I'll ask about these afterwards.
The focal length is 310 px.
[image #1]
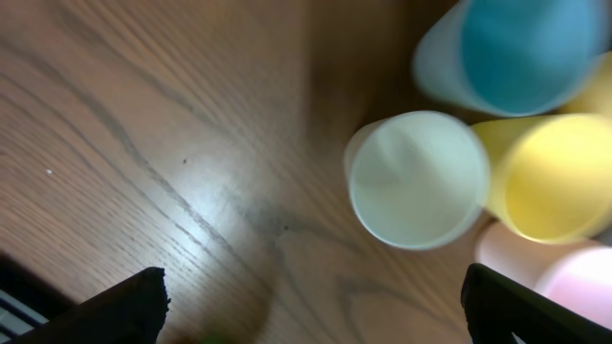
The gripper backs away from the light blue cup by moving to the left.
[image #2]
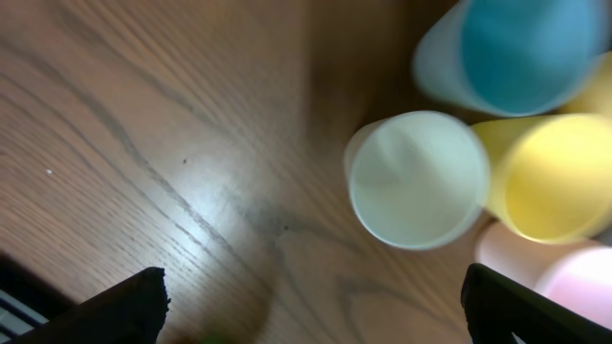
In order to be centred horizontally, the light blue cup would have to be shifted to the left.
